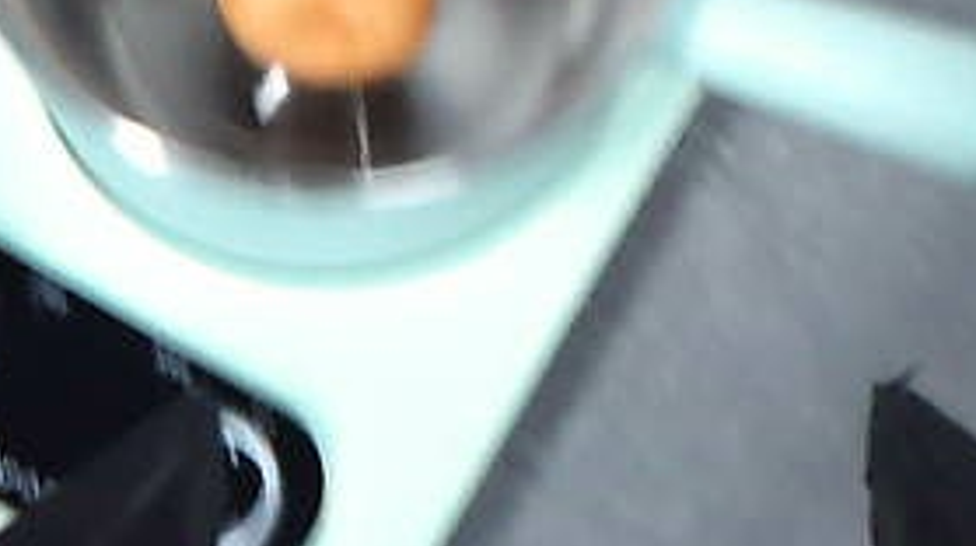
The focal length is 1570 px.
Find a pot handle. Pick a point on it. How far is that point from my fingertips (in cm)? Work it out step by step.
Where the fingertips would meet: pixel (555, 443), depth ≈ 12.3 cm
Pot handle: pixel (921, 89), depth ≈ 34.9 cm
Ahead = object depth - fingertip depth = 34.9 - 12.3 = 22.6 cm
Right of the fingertips ≈ 8.3 cm
Down from the fingertips ≈ -2.4 cm
Distance = √(ahead² + right² + down²) = √(22.6² + 8.3² + (-2.4)²) = 24.2 cm
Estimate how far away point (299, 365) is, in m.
0.38
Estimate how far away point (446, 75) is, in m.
0.35
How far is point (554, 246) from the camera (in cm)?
39.4
